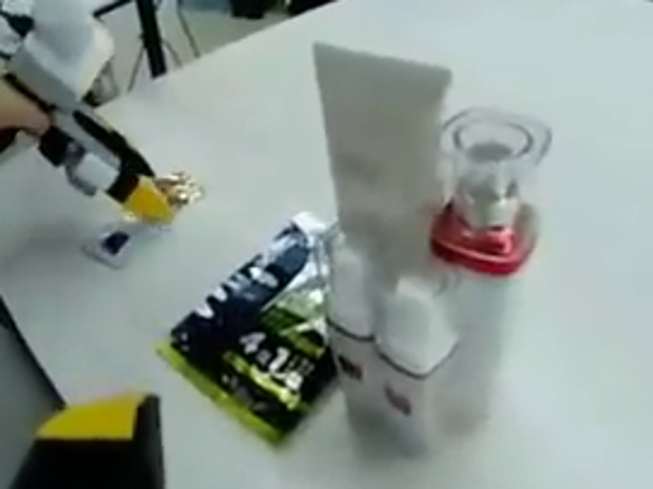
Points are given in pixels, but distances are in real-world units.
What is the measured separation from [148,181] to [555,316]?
321mm

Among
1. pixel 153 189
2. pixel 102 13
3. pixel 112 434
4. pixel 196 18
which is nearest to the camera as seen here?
pixel 112 434

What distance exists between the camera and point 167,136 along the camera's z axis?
54.1 cm

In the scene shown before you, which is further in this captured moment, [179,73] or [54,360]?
[179,73]

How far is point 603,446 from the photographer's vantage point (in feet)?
0.740

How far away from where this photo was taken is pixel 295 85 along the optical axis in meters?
0.601

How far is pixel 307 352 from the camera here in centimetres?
30.4

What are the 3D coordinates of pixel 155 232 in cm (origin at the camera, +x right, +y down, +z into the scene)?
(-14.6, -0.7, 41.5)

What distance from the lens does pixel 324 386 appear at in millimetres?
284

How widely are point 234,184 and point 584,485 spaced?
0.364 m

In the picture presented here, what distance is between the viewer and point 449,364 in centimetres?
20.7

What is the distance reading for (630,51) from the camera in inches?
23.65

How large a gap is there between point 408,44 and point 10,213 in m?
0.562

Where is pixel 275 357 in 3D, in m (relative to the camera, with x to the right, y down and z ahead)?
(-0.032, 0.069, 0.305)

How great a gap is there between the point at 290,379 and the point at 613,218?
273 millimetres

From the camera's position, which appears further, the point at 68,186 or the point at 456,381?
the point at 68,186

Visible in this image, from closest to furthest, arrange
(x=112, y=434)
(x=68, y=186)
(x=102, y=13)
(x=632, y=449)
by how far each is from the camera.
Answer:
(x=112, y=434)
(x=632, y=449)
(x=68, y=186)
(x=102, y=13)

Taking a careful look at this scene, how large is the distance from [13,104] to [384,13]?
662 mm

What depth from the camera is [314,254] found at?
370mm

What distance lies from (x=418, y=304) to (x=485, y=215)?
41 millimetres

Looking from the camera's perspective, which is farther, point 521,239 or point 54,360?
point 54,360

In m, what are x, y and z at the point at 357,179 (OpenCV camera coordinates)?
(0.013, -0.027, 0.206)

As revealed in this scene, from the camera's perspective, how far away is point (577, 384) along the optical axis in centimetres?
25.8
